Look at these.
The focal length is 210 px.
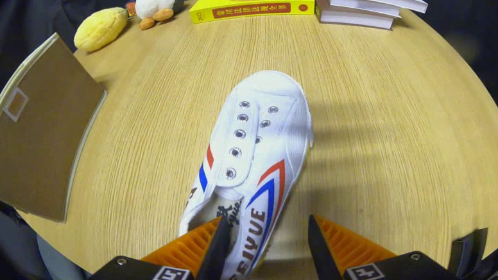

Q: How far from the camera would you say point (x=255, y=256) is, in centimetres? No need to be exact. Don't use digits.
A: Thirteen centimetres.
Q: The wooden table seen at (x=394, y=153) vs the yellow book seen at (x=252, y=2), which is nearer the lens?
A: The wooden table.
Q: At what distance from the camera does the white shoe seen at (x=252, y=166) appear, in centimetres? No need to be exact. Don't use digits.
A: Sixteen centimetres.
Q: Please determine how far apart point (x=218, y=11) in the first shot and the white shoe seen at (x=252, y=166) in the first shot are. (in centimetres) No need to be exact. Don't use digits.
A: Thirty-eight centimetres.
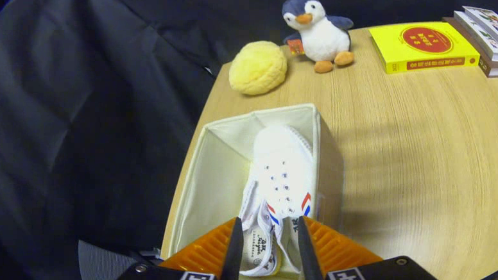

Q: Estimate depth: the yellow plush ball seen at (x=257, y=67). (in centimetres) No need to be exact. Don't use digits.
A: Forty-eight centimetres.
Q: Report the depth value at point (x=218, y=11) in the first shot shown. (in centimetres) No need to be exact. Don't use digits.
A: Thirty-five centimetres.
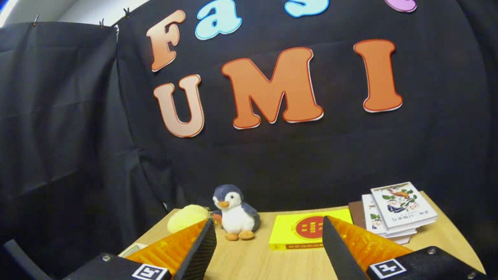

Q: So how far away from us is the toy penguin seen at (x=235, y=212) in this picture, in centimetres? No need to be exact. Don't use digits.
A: Sixty-five centimetres.
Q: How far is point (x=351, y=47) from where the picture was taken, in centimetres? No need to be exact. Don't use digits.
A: Sixty centimetres.
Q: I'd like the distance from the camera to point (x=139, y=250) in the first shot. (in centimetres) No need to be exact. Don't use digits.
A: Seventeen centimetres.
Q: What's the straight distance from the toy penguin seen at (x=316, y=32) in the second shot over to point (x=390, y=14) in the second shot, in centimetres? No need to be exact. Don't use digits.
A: Thirty-three centimetres.
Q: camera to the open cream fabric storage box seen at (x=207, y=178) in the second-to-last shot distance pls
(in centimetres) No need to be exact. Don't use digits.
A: Thirty-two centimetres.
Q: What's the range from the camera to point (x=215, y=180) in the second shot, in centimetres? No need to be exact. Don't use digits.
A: Thirty-four centimetres.
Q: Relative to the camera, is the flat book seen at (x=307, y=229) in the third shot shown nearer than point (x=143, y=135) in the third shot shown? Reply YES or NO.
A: YES.
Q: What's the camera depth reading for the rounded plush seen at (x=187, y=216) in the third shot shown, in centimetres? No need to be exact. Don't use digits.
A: Sixty-seven centimetres.
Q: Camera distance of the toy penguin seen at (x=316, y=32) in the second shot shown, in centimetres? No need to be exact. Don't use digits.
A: Forty-one centimetres.
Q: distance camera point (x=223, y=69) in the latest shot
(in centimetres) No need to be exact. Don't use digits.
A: Eighty-three centimetres.
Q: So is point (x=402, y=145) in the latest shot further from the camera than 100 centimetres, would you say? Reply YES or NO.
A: NO.
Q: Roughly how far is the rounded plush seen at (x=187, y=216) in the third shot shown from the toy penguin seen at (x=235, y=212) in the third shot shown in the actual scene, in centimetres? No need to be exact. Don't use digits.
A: Eighteen centimetres.
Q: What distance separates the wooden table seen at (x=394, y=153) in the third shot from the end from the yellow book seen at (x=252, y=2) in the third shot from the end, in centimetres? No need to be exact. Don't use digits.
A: Thirty-nine centimetres.
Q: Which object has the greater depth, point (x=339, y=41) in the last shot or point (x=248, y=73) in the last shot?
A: Point (x=248, y=73) in the last shot.
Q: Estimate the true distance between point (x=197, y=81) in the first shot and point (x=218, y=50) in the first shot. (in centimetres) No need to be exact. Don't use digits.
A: Eight centimetres.
